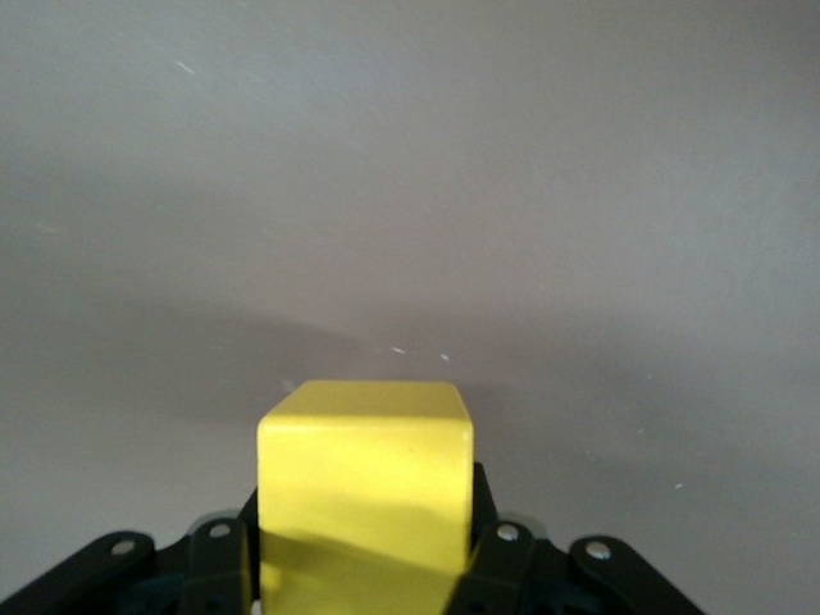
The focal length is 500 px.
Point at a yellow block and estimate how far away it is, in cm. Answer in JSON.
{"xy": [365, 461], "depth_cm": 11.7}
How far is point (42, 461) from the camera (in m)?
0.24
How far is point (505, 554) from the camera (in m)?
0.11
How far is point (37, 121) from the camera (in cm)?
20.9
